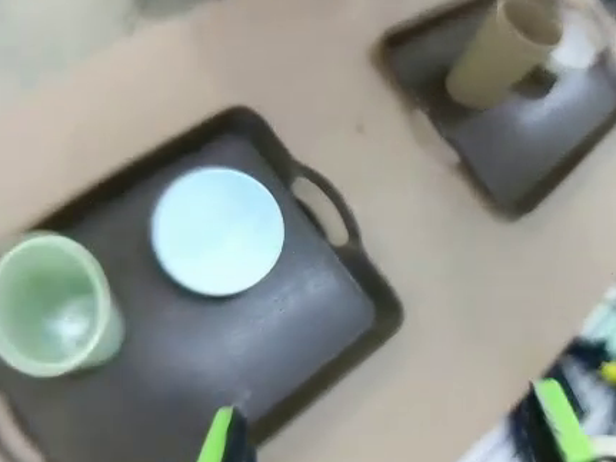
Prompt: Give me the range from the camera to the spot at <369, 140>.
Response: 570 mm

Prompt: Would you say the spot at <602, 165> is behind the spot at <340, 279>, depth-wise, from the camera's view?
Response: Yes

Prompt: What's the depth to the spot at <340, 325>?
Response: 505 mm

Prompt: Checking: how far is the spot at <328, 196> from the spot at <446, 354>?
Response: 208 mm

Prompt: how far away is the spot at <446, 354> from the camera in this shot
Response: 528 mm

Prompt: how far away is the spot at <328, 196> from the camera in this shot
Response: 516 mm

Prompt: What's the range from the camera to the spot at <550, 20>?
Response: 506 mm

